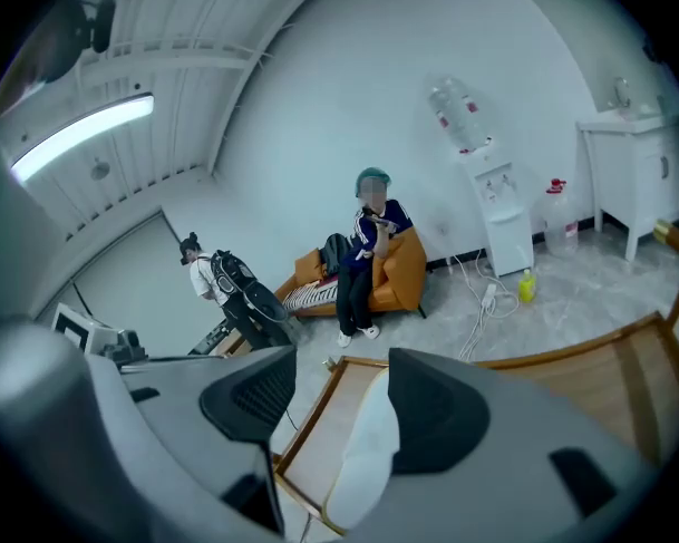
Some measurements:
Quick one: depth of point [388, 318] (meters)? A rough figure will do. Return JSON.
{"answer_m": 1.36}
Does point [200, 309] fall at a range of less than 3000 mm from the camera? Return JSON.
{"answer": true}
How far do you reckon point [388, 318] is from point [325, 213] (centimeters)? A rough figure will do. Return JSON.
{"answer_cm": 123}
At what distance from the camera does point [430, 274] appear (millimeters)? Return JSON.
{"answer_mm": 1483}
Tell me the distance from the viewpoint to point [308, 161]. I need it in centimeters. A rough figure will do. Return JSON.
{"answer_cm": 145}
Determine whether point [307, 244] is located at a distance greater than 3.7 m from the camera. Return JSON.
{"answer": false}
